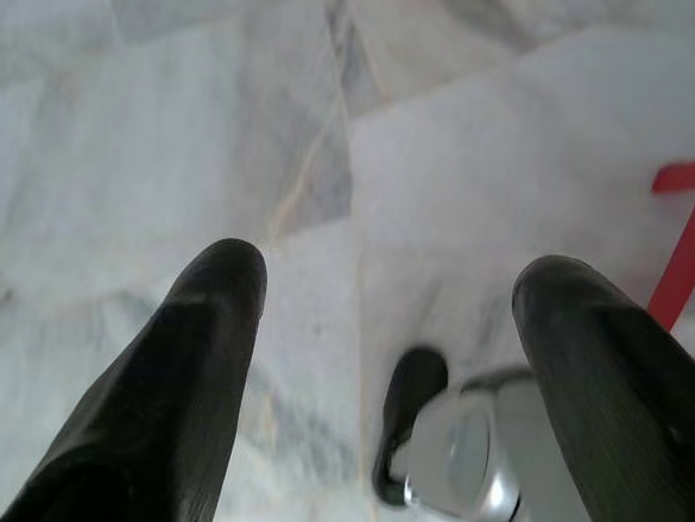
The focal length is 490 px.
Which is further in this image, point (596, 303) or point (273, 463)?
point (273, 463)

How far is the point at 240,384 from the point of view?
0.090 meters

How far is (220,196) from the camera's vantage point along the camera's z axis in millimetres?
657

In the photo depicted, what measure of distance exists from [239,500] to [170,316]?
630 mm

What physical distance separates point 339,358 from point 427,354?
0.113 metres

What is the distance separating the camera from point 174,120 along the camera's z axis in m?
0.675

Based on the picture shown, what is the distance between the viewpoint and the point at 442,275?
630 mm

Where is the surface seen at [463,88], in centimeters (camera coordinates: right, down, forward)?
(16.0, -23.8, 65.4)

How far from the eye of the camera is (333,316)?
630mm

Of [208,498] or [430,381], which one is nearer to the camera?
[208,498]

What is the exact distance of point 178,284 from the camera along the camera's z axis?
0.084 metres

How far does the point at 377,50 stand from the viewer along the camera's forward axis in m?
0.666

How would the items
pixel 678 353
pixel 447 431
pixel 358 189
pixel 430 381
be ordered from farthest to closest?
pixel 358 189 → pixel 430 381 → pixel 447 431 → pixel 678 353

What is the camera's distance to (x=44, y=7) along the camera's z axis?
72.3 cm

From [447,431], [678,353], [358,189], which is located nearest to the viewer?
[678,353]

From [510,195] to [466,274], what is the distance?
0.122 m

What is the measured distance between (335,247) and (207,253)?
54.2cm

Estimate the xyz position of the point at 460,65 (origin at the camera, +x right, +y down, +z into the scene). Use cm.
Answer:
(15.6, -27.0, 65.8)

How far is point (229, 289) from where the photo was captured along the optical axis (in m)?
0.084

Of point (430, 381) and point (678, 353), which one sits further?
point (430, 381)

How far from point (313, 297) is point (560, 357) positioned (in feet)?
1.833

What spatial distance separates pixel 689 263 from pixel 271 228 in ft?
1.615

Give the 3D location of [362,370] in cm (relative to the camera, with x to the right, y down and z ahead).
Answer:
(2.0, 14.1, 62.3)
